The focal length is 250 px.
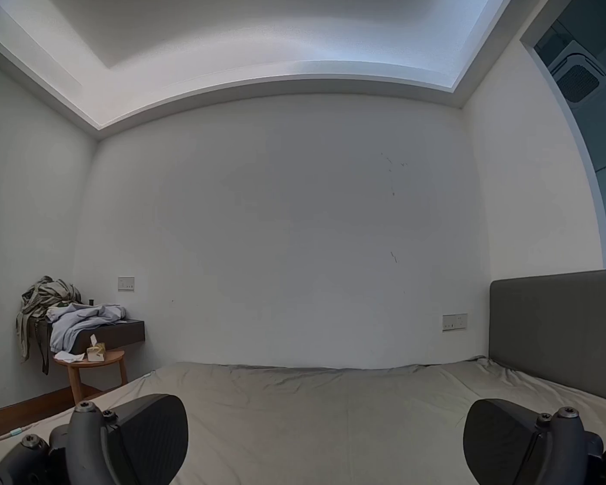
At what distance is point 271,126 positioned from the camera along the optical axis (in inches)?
63.05

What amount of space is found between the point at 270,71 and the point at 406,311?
1.917 m

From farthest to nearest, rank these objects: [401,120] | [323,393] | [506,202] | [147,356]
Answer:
[401,120] → [147,356] → [506,202] → [323,393]

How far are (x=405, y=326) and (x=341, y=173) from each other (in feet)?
3.269

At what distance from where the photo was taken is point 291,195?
148.3 centimetres

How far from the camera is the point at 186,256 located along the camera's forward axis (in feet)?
4.819

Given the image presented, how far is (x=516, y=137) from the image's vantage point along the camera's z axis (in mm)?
976

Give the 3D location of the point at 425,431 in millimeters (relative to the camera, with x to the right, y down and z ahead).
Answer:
(374, 580, 543)

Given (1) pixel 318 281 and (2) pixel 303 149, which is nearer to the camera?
(1) pixel 318 281

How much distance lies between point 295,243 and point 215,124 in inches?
43.52

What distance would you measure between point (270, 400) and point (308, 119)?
1.669 meters

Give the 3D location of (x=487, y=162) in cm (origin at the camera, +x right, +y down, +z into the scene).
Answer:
(121.0, -58.8, 129.9)

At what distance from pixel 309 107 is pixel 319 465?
6.302 ft

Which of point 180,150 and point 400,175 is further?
point 180,150

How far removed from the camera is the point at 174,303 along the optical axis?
1.418 m

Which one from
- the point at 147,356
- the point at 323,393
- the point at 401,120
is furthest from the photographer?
the point at 401,120

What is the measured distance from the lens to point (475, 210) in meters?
1.359

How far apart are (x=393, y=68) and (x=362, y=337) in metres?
1.955

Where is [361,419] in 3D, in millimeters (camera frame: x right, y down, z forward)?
(191, 604, 677)

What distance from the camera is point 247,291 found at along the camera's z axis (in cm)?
139.0

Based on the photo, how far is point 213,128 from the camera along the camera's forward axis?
5.404 feet

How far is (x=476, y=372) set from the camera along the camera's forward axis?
955 mm

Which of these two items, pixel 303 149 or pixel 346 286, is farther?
pixel 303 149
